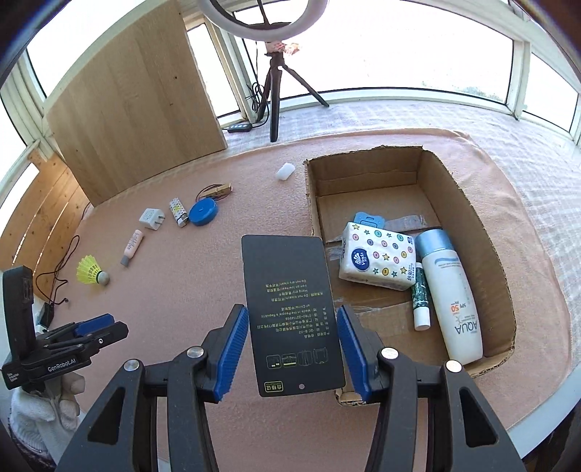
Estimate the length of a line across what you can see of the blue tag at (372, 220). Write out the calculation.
Physical size ≈ 3.8 cm
Endpoints: (354, 216), (385, 223)
Size in pixels = √((385 - 354)² + (223 - 216)²) = 32 px
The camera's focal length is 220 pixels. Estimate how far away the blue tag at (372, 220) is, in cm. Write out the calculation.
Distance = focal length × physical size / size in pixels = 220 × 3.8 / 32 = 26.1 cm
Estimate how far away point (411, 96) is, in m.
0.433
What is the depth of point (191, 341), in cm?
23.6
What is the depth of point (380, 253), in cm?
19.8
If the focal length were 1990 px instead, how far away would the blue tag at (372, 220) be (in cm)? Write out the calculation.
Distance = focal length × physical size / size in pixels = 1990 × 3.8 / 32 = 236.3 cm
